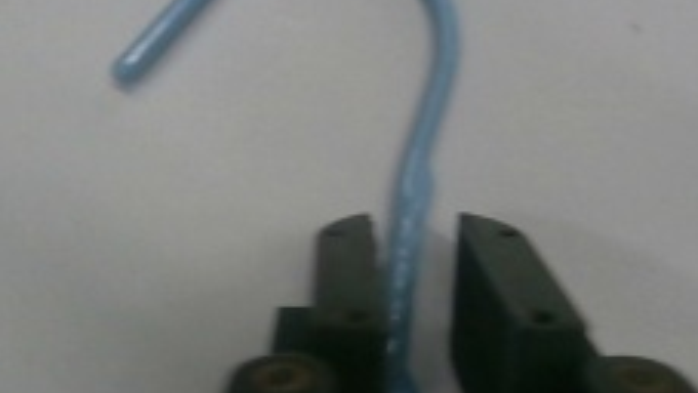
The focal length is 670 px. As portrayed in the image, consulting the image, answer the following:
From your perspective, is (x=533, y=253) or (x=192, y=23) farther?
(x=192, y=23)

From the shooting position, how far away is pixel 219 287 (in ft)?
0.369

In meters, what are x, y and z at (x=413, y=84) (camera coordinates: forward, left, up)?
(0.121, -0.011, 0.020)

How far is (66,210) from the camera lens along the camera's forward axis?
11.7 centimetres

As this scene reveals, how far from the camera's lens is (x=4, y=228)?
0.382 ft

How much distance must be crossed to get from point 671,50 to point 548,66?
0.073 ft

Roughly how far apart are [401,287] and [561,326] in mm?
38

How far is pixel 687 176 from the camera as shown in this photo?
115 millimetres

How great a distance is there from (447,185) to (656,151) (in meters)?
0.037

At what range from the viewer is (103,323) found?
0.112 metres

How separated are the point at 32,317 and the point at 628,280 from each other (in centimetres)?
10.1

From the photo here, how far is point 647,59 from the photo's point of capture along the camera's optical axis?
0.120 metres

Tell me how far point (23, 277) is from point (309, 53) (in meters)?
0.064

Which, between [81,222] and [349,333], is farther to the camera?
[81,222]

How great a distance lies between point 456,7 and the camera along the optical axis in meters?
0.124

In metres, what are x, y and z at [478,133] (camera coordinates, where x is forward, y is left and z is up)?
(0.118, -0.023, 0.011)

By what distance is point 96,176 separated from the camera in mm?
118

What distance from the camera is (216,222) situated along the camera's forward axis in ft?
0.379

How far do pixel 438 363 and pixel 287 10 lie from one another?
69 millimetres

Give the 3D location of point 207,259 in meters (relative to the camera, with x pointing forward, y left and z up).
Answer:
(0.114, 0.024, -0.011)

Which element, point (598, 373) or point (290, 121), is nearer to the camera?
point (598, 373)
